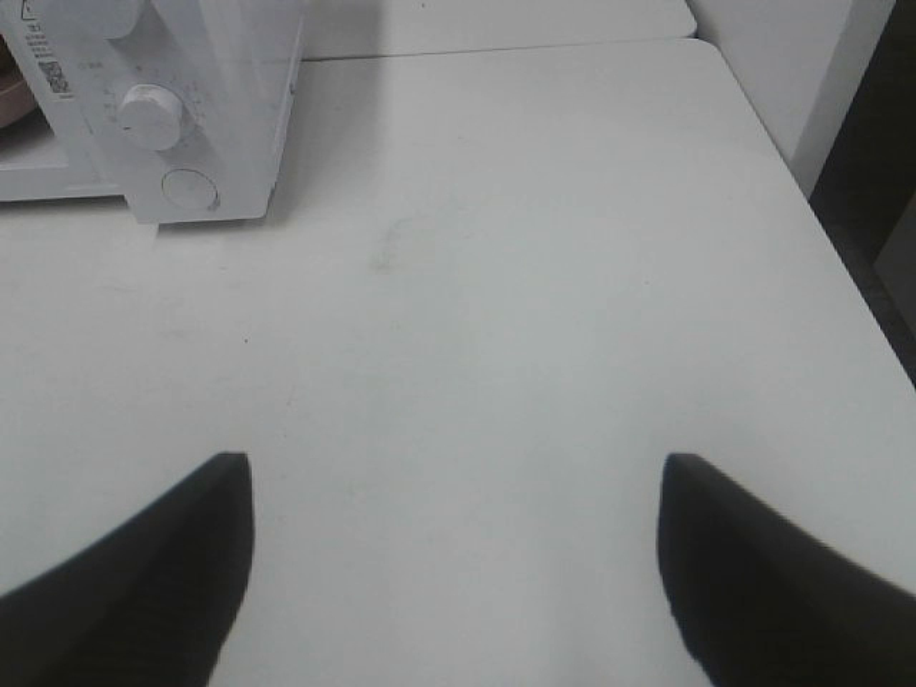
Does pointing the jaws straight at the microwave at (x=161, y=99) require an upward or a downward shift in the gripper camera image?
Up.

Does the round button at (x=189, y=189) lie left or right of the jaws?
That's left.

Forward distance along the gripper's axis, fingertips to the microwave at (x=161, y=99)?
35.1 centimeters forward.

